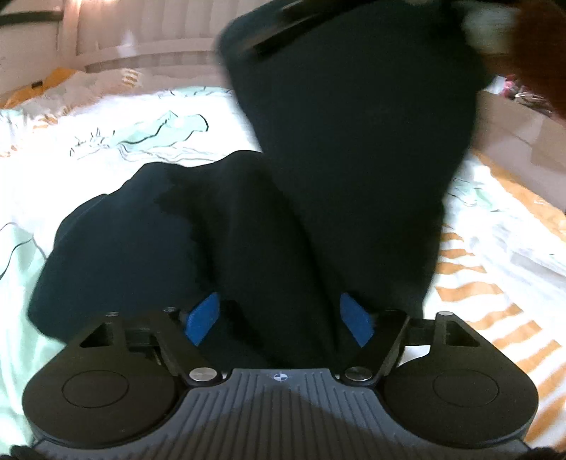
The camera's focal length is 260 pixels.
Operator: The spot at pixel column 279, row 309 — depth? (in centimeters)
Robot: 13.0cm
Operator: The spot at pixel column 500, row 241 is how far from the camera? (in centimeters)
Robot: 24.8cm
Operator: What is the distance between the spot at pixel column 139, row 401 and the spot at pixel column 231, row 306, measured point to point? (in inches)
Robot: 3.5in
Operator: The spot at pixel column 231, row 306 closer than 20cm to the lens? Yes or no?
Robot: yes
